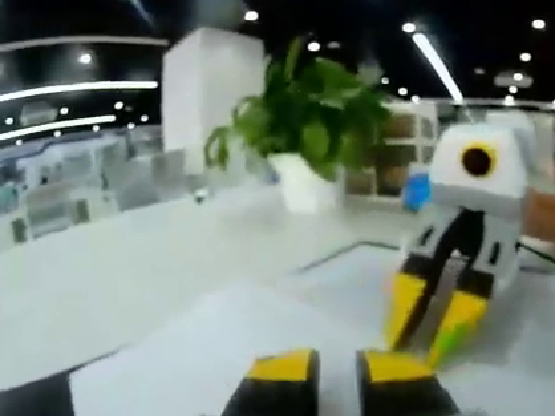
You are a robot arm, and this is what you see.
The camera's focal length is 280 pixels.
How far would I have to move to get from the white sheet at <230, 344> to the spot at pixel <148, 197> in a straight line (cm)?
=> roughly 213.2 centimetres
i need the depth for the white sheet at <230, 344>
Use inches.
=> It's roughly 7.4 inches from the lens.
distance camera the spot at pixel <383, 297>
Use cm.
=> Depth: 22.6 centimetres.
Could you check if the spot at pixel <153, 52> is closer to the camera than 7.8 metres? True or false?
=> True.
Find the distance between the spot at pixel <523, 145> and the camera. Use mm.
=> That's 148 millimetres.
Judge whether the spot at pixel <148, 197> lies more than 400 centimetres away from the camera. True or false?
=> False.
